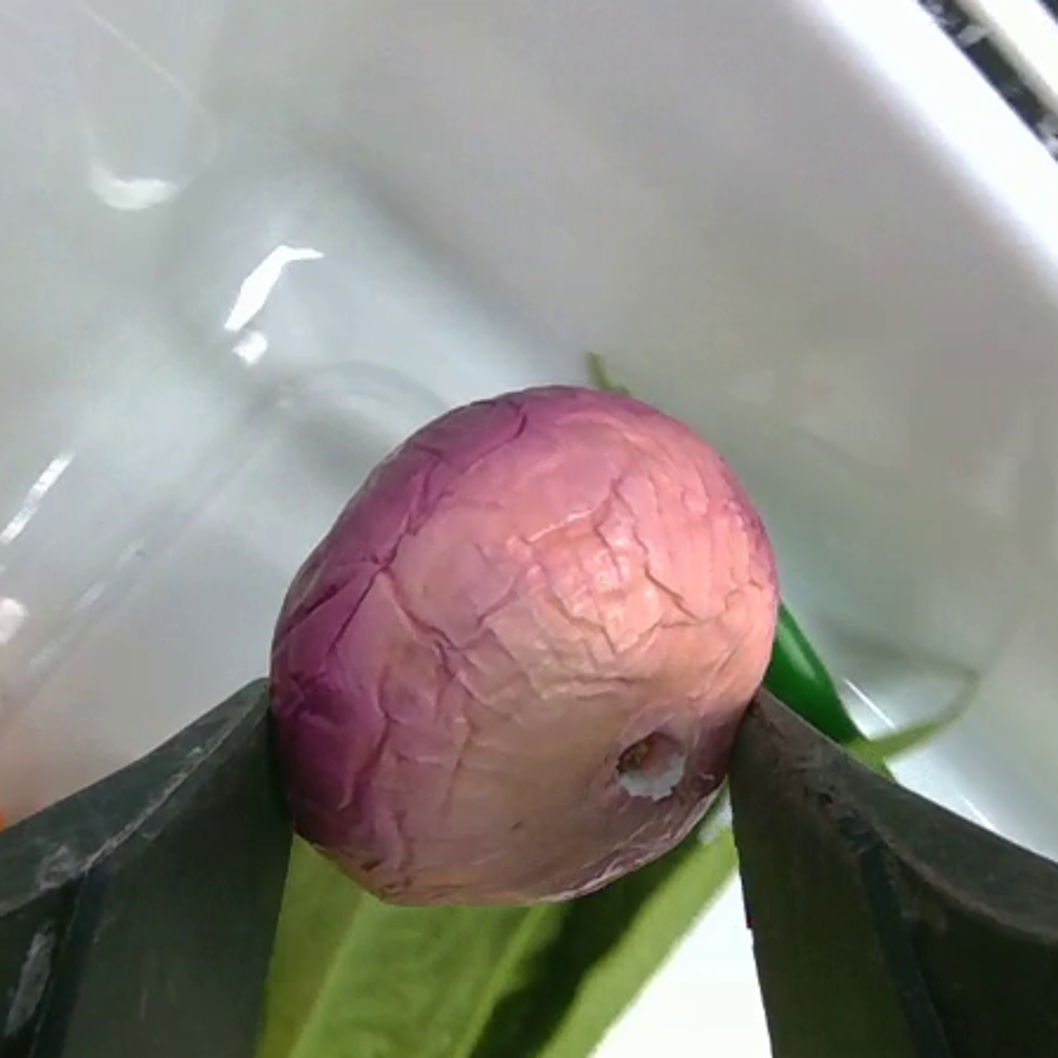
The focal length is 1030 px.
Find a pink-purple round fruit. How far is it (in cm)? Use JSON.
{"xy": [527, 624], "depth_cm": 11.5}
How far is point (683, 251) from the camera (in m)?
0.17
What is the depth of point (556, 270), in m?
0.22
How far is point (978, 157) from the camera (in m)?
0.12
